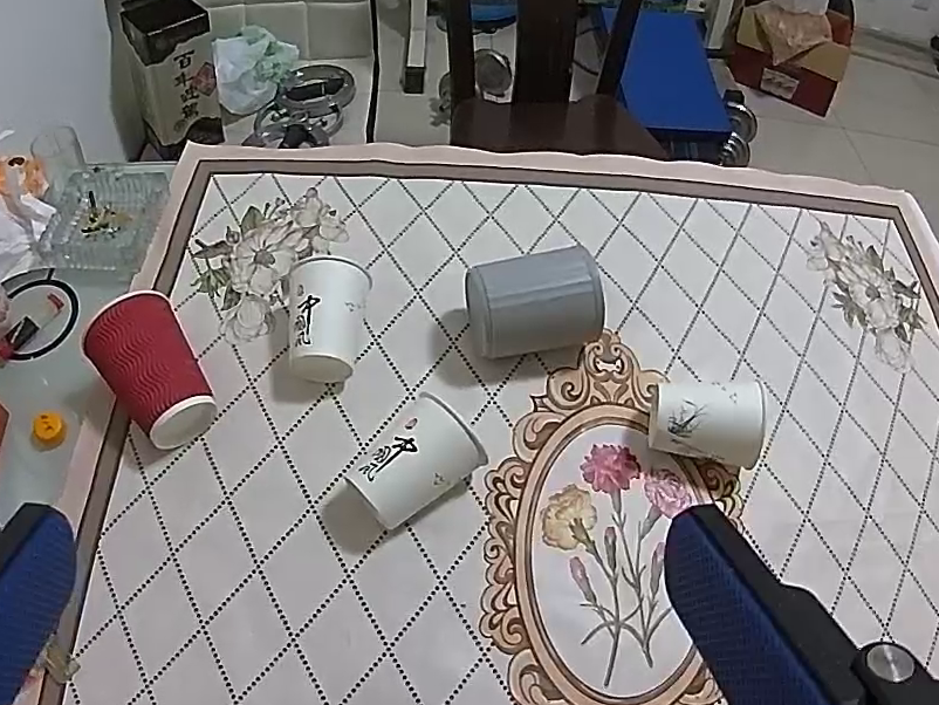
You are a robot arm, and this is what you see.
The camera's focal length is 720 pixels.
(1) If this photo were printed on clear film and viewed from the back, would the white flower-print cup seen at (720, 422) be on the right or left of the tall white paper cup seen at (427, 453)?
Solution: left
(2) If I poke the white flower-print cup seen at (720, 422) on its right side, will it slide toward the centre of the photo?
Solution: yes
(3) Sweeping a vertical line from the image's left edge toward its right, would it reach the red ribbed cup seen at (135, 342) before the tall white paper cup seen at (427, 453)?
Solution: yes
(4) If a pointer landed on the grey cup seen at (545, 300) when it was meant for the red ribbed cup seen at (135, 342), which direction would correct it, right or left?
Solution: left
